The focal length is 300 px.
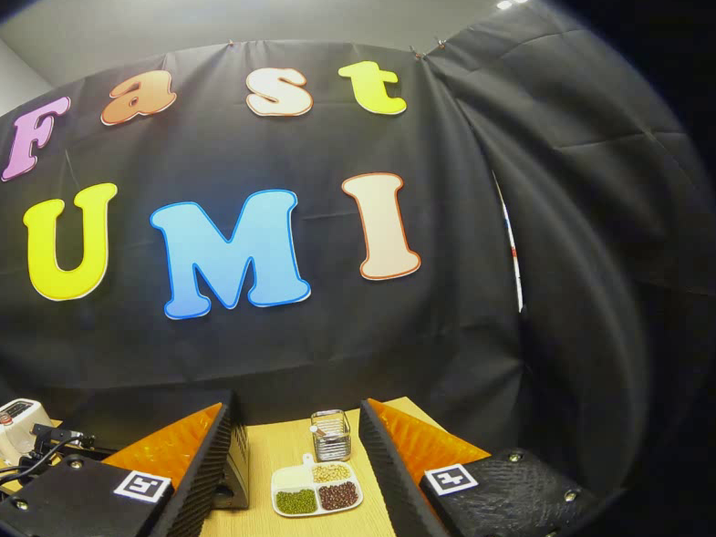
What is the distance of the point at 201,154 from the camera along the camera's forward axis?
60.5cm

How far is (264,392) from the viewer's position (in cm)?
65.7

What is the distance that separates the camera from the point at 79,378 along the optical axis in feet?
1.45

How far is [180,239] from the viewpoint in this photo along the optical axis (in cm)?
58.4

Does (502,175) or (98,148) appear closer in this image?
(98,148)

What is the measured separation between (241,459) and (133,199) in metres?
0.71

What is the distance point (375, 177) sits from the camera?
2.488 feet

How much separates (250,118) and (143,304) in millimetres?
622

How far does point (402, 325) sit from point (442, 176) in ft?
1.66

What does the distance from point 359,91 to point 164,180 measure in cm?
66.2

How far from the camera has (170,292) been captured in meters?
0.58

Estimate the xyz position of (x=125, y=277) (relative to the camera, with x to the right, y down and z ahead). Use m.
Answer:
(-0.549, 0.017, 0.535)

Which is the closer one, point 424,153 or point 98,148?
point 98,148

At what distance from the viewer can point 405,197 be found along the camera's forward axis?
2.586ft

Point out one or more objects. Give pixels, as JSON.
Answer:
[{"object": "small glass jar", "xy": [330, 434]}]

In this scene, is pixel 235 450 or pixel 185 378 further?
pixel 185 378

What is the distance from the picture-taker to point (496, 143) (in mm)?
769

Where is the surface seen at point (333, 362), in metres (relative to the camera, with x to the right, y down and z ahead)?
(-0.056, 0.275, 0.720)
